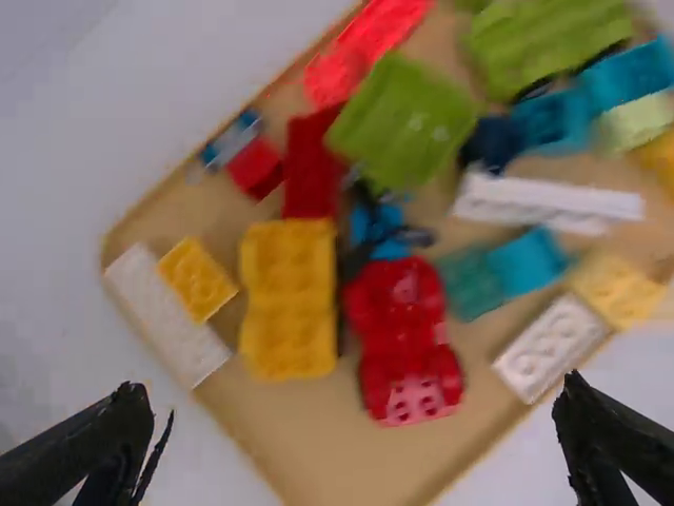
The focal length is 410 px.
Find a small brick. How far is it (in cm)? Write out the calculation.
Pixel: (199, 278)
Edges: (174, 247), (219, 308)
Apparent size = sqrt((219 - 174)^2 + (308 - 247)^2) = 76 px
Actual size ≈ 4.9 cm
Depth = focal length * actual size / apparent size = 410 * 4.9 / 76 = 26.4 cm
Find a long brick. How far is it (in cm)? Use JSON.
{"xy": [170, 322], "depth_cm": 26.9}
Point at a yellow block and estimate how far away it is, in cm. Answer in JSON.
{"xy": [288, 300], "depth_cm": 24.5}
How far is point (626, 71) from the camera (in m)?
0.248
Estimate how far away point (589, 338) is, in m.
0.249
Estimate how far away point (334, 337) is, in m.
0.246
